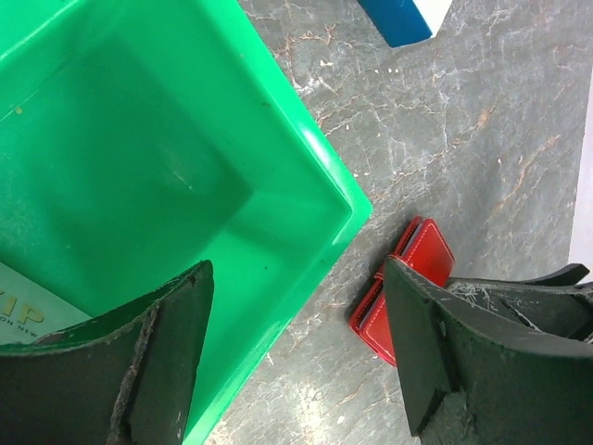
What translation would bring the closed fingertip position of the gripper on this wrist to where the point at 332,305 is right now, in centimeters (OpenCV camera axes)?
(2.4, 3.9, 11.1)

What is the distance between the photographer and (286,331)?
239 millimetres

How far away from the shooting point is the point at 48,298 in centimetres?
15.1

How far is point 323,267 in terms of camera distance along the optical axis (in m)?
0.140

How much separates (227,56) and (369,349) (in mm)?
252

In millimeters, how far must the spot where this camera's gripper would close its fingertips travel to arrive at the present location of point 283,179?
41

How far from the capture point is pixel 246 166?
18.0 cm

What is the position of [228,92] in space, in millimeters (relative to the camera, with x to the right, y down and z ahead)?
(-26, -47, 129)

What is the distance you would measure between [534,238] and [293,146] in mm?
445

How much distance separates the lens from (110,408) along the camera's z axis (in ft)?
0.229

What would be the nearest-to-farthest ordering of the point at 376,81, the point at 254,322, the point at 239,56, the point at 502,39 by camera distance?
1. the point at 239,56
2. the point at 254,322
3. the point at 376,81
4. the point at 502,39

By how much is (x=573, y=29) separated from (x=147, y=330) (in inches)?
21.39

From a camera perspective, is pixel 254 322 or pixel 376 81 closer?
pixel 254 322

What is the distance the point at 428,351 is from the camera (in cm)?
9.8

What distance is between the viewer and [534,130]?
0.402 m

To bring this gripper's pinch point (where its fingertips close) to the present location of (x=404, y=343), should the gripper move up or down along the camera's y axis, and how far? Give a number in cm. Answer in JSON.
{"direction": "down", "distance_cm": 2.0}

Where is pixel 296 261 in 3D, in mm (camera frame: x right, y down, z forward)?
(-2, 15, 141)

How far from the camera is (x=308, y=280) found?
136 millimetres

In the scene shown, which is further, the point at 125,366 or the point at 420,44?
the point at 420,44

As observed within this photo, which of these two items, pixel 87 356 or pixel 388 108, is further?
pixel 388 108

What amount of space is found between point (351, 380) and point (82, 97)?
260mm

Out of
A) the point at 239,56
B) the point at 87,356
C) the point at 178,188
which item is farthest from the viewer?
the point at 178,188

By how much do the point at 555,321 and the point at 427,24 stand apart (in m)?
0.210

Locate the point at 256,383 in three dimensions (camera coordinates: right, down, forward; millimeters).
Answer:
(-29, 102, 231)

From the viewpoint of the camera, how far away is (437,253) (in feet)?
0.955

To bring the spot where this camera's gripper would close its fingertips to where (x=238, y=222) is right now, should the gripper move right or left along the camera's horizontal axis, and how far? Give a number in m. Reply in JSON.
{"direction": "left", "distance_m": 0.032}

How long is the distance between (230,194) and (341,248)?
0.081 meters
